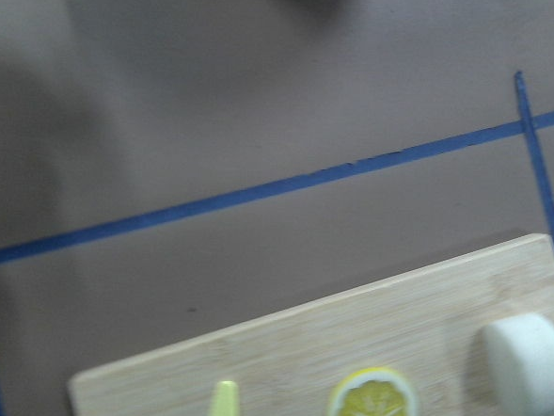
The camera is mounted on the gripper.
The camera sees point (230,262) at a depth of 301 mm.
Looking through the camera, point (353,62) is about 316 mm away.
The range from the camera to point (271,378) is 284 mm.
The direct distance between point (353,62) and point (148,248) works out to 196 mm.
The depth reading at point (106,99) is 302 mm.
